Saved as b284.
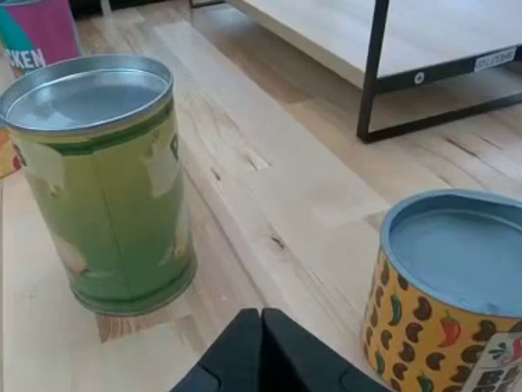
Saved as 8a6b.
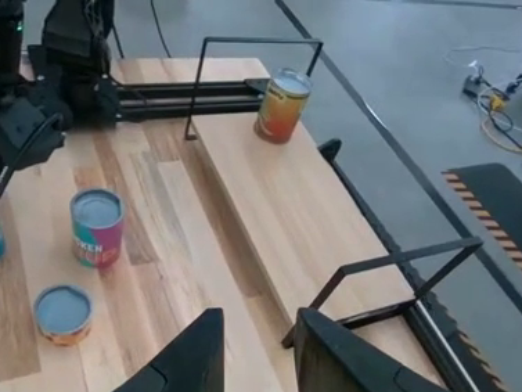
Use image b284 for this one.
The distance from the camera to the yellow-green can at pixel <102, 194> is 17 centimeters.
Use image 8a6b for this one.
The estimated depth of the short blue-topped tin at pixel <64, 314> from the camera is 51 centimeters.
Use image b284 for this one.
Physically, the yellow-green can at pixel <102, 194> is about 12 centimeters in length.
